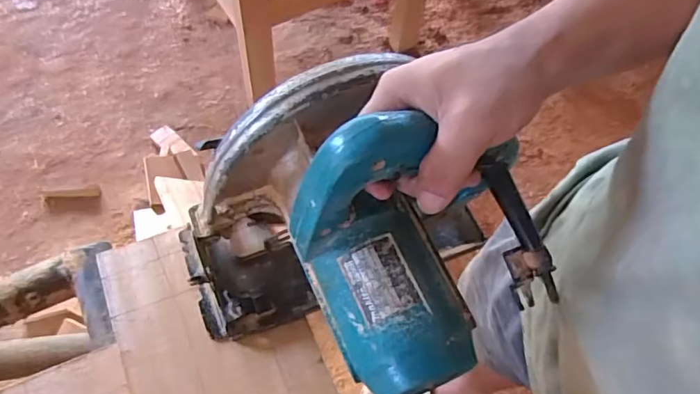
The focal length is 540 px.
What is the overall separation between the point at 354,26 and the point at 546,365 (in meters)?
1.489

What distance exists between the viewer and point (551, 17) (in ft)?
1.114

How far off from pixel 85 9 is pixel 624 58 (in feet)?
5.864

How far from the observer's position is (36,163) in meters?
1.425

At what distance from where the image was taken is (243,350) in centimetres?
43.4

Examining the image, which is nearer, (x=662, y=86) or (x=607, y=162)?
(x=662, y=86)

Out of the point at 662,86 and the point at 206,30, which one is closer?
the point at 662,86

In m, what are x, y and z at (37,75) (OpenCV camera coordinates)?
(-0.949, -0.368, 1.587)

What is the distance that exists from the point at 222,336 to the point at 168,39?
1.500 m

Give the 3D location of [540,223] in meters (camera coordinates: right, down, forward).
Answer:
(0.192, 0.027, 0.565)

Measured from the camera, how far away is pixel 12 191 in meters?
1.387

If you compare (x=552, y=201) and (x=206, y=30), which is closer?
(x=552, y=201)

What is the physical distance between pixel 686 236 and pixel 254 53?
1320mm

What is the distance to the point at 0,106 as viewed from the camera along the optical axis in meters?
1.515

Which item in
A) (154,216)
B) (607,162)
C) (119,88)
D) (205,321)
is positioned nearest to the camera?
(205,321)

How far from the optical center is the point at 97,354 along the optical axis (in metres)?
0.441

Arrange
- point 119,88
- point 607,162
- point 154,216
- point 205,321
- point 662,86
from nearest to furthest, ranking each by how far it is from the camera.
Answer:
point 662,86 < point 205,321 < point 607,162 < point 154,216 < point 119,88

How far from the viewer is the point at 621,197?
0.353 metres

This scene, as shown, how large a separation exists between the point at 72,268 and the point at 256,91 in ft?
3.452

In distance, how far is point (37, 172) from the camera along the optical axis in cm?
141.2

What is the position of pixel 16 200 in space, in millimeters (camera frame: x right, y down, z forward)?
(-881, 8, 1370)

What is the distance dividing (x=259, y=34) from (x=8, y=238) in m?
0.827

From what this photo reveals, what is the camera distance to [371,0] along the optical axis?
6.085ft
